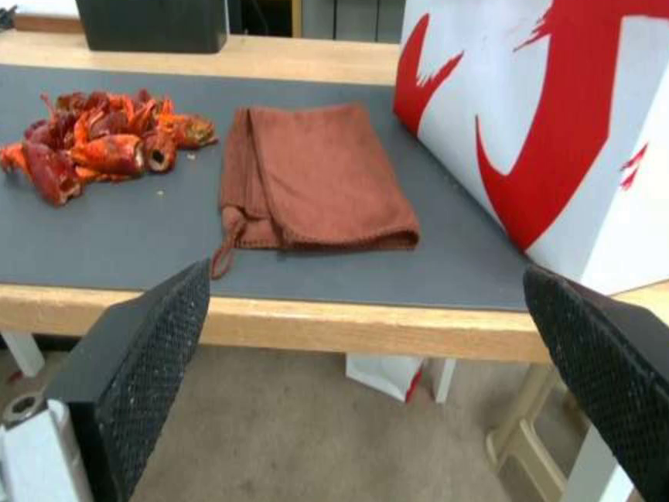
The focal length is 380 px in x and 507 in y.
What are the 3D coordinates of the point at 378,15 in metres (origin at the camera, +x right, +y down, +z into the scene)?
(0.289, -1.162, 2.485)

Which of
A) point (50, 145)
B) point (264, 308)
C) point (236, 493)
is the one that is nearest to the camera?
point (264, 308)

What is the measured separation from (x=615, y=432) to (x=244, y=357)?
1180 millimetres

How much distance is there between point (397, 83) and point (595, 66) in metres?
0.248

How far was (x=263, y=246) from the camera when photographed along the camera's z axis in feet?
0.910

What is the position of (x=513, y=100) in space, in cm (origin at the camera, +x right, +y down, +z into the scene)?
(13.3, -8.4, 28.1)

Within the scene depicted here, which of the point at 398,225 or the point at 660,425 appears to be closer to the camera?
the point at 660,425

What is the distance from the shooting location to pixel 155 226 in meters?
0.291

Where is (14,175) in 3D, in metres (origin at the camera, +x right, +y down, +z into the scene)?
(-0.290, -0.052, 0.338)

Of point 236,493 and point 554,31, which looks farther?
point 236,493

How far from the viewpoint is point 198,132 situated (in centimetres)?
38.5

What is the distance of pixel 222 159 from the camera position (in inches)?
14.71

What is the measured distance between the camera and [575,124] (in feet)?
0.770

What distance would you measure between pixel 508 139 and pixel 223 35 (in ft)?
1.997

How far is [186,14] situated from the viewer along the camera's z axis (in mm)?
647

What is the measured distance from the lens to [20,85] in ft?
1.681

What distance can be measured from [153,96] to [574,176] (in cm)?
49.0

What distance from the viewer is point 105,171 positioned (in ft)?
1.070

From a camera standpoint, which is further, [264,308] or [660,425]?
[264,308]

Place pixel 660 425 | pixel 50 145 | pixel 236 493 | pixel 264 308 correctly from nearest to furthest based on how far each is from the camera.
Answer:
1. pixel 660 425
2. pixel 264 308
3. pixel 50 145
4. pixel 236 493

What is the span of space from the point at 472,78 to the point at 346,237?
0.516ft

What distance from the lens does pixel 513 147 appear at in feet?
0.927

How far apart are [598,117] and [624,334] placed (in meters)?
0.179
